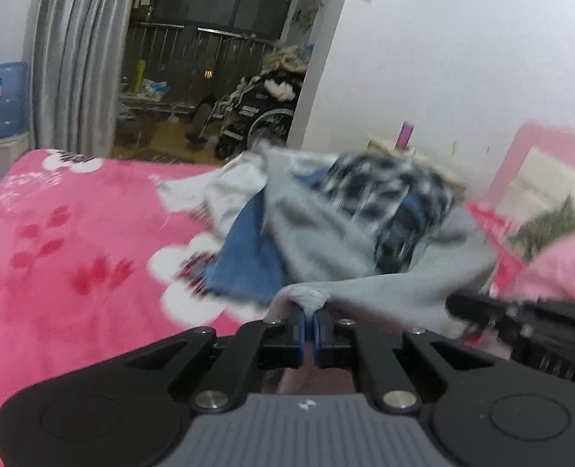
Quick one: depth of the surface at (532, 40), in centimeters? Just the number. 104.7
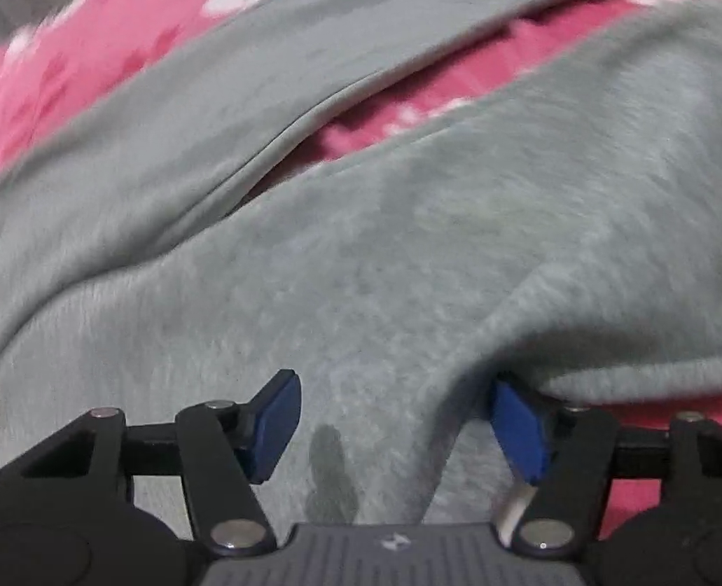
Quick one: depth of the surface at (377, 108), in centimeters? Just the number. 25.5
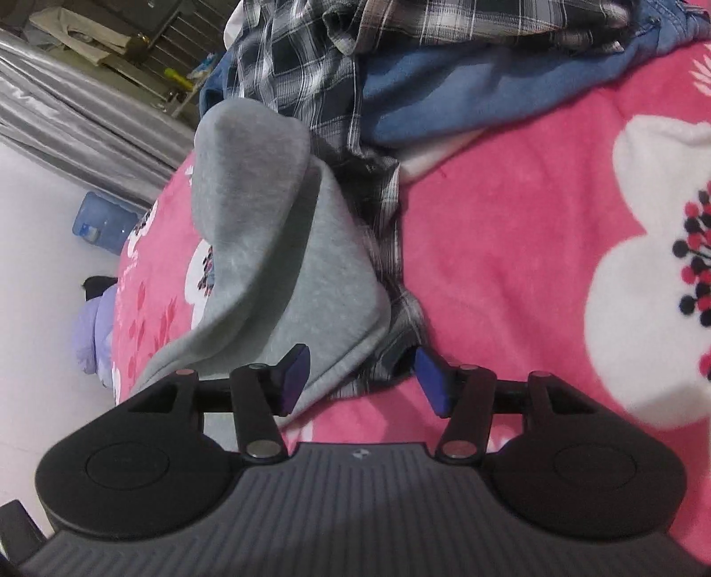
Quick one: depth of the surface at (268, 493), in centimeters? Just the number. 4.7
